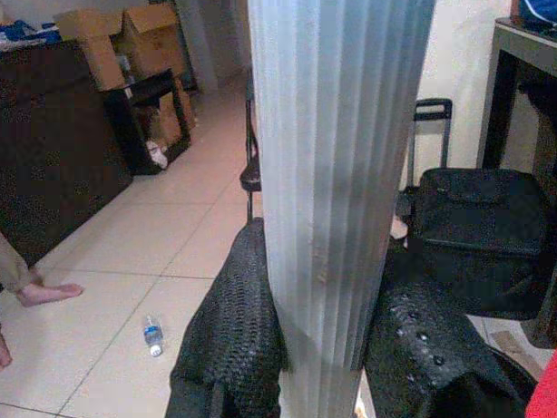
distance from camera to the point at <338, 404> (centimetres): 8.5
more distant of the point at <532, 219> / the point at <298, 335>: point at <532, 219>
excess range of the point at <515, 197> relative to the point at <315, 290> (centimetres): 96.5
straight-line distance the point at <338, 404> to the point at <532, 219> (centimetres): 106.4
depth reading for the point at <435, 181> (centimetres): 117.1
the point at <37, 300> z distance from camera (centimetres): 130.1
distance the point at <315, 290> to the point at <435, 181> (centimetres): 122.2
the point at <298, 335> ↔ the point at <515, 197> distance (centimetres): 116.8
